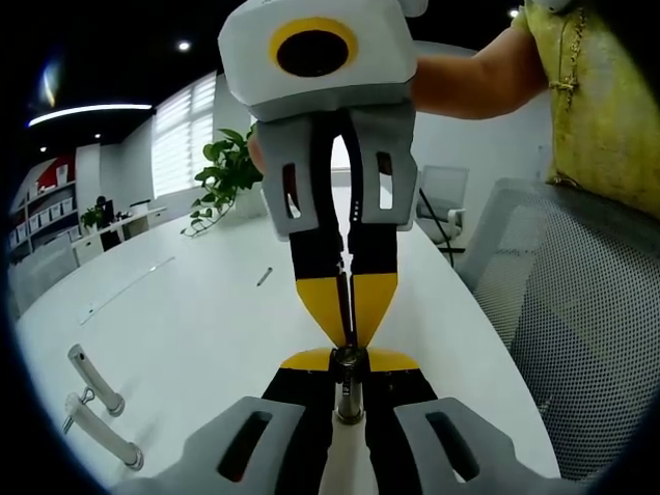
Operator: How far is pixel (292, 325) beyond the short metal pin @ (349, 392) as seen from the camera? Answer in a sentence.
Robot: With the short metal pin @ (349, 392) set to zero depth, pixel (292, 325) sits at 11.2 centimeters.
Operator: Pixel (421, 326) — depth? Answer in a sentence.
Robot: Relative to the camera, pixel (421, 326) sits at a depth of 18.8 centimeters.
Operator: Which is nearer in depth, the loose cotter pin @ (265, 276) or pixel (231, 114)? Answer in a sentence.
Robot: In this photo, of the loose cotter pin @ (265, 276) and pixel (231, 114), the one closer to the camera is the loose cotter pin @ (265, 276).
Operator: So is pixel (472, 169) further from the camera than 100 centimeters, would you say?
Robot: Yes.
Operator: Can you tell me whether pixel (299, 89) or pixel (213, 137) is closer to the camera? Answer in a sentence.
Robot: Of pixel (299, 89) and pixel (213, 137), the one in front from the camera's view is pixel (299, 89).
